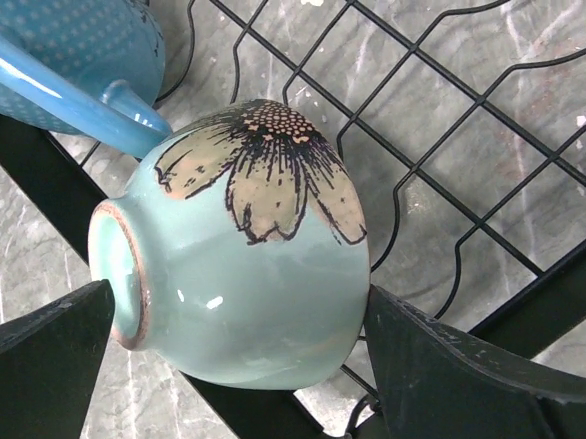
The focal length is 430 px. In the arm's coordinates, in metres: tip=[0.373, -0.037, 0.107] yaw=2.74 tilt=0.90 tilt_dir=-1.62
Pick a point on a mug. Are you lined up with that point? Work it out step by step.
Mug: pixel (228, 240)
Going straight down, the gripper lands at: (237, 293)
Gap right in the image ≈ 0.008 m (as if seen from straight overhead; perspective puts the point's pixel left of the landing spot)
Gap up in the image ≈ 0.020 m
Image right, in the arm's axes = (cos(yaw), sin(yaw)) = (cos(2.74), sin(2.74)) = (-0.920, 0.391)
Image up, in the arm's axes = (-sin(yaw), cos(yaw)) = (-0.391, -0.920)
Move = gap right * image right + gap up * image up = 0.008 * (-0.920, 0.391) + 0.020 * (-0.391, -0.920) = (-0.015, -0.015) m
Goal = tip + move = (0.373, -0.037) + (-0.015, -0.015) = (0.358, -0.052) m
Distance to move = sqrt((-0.015)^2 + (-0.015)^2) = 0.021 m
Lined up (within 0.02 m)? 0.021 >= 0.02, so no
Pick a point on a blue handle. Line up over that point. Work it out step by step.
Blue handle: pixel (127, 125)
Going straight down, the gripper lands at: (237, 293)
Gap right in the image ≈ -0.056 m
Gap up in the image ≈ 0.063 m
Image right, in the arm's axes = (cos(yaw), sin(yaw)) = (cos(2.74), sin(2.74)) = (-0.920, 0.391)
Image up, in the arm's axes = (-sin(yaw), cos(yaw)) = (-0.391, -0.920)
Move = gap right * image right + gap up * image up = -0.056 * (-0.920, 0.391) + 0.063 * (-0.391, -0.920) = (0.027, -0.080) m
Goal = tip + move = (0.373, -0.037) + (0.027, -0.080) = (0.400, -0.117) m
Distance to move = sqrt(0.027^2 + (-0.080)^2) = 0.084 m
Lined up to begin with (within 0.02 m)? 0.084 >= 0.02, so no
